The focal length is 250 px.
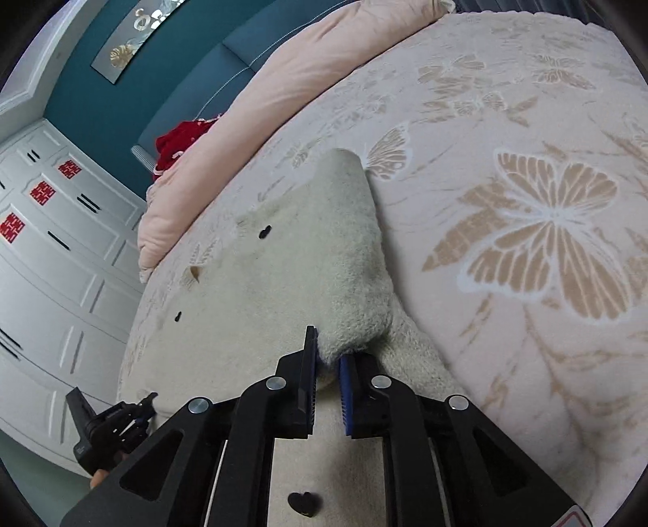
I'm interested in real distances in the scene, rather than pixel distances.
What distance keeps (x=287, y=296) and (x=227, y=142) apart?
2.191ft

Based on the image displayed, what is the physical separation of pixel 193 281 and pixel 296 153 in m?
0.289

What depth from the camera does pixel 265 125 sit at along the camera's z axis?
0.651 m

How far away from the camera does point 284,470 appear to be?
119 millimetres

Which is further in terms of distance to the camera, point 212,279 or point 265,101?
point 265,101

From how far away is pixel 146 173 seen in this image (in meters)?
1.503

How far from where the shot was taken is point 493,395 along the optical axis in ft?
0.265

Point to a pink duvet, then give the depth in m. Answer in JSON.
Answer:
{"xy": [252, 105], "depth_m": 0.639}

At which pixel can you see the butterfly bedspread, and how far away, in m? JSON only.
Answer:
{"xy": [526, 243], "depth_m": 0.102}

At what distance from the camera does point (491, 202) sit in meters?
0.128

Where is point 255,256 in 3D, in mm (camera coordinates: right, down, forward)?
(-80, -19, 276)

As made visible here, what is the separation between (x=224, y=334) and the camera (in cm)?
23.9

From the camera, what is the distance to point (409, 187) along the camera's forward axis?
18.2 cm

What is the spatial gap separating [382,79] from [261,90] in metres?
0.465

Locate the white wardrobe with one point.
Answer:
[60, 263]

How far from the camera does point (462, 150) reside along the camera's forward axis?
0.542ft

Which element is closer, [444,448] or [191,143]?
[444,448]

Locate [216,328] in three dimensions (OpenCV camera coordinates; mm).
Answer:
(-122, 61, 256)

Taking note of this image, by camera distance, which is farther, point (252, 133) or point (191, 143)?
point (191, 143)

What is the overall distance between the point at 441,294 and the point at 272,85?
84.1 cm

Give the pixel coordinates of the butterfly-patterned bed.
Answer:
(526, 142)

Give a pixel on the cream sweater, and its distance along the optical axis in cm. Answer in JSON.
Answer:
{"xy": [284, 276], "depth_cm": 21.8}
